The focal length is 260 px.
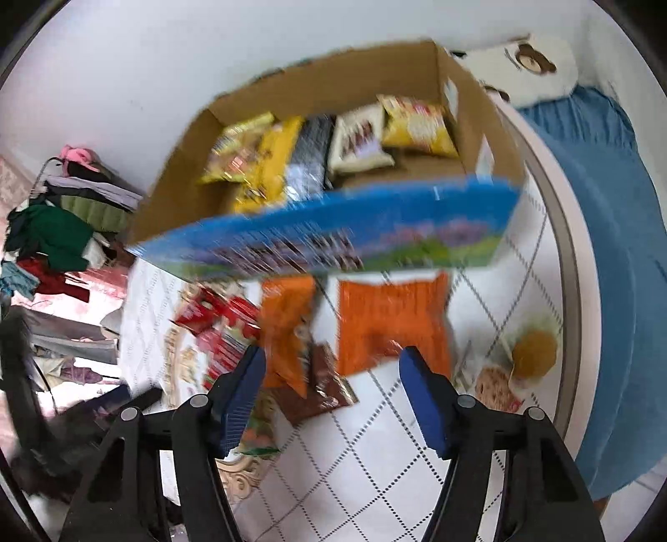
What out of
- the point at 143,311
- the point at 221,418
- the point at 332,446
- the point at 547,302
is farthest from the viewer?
the point at 143,311

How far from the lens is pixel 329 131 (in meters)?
0.273

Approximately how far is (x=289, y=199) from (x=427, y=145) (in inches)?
6.21

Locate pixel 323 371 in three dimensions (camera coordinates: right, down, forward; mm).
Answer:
(-9, 81, 226)

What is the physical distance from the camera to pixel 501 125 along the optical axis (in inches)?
4.43

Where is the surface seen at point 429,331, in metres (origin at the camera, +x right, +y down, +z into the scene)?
(0.072, 0.037, 0.180)

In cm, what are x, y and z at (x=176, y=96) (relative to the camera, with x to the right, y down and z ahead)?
(-79.2, -94.0, 84.9)

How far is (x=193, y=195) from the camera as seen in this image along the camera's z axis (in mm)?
294

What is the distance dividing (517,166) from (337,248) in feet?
0.432

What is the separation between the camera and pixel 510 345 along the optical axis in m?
0.171

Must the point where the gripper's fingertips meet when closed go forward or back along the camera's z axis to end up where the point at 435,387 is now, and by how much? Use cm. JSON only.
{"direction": "back", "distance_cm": 5.2}

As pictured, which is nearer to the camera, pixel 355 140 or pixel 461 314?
pixel 461 314

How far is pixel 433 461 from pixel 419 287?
0.153 metres

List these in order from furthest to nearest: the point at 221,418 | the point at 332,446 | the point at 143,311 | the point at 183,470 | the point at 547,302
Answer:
the point at 143,311 → the point at 332,446 → the point at 547,302 → the point at 221,418 → the point at 183,470

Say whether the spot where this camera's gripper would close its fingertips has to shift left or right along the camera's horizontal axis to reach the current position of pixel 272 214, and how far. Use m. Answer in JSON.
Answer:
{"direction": "left", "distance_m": 0.035}

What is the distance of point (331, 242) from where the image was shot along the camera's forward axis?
173mm

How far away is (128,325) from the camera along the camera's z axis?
378 mm

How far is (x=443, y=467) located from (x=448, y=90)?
14.66 inches

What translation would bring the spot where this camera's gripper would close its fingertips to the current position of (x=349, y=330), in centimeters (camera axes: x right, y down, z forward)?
(1.3, 0.4, 8.2)

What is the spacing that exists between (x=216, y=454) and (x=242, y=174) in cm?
29.9

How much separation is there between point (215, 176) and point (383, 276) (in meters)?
0.247

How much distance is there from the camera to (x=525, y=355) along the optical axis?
0.160 meters

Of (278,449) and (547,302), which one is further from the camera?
(278,449)

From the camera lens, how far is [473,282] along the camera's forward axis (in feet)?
0.644

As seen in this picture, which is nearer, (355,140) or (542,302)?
(542,302)

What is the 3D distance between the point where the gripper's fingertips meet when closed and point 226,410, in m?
0.071

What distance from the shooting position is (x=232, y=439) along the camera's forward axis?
6.5 centimetres
